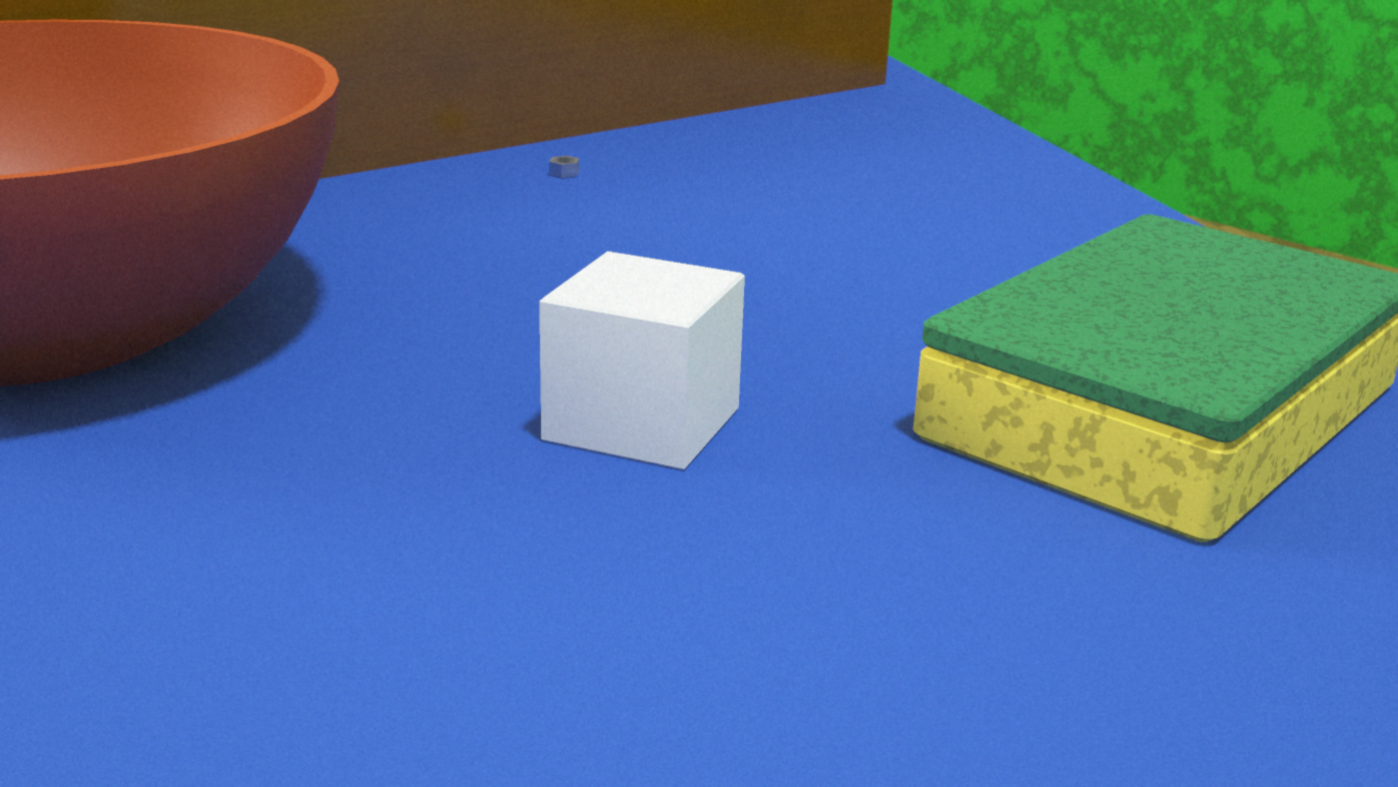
Judging by depth only, is the nut at (564, 167) nearer to the viewer than the cube at (641, 358)? -> no
Judging by depth only, is the surface at (130, 142) nearer to the viewer than the sponge at (1160, 370)? -> no
Judging by depth only, is the surface at (821, 118) nearer to the viewer than the surface at (1156, 420)? -> no
Judging by depth only, is the surface at (447, 5) nearer to the viewer than the surface at (34, 404)? -> no
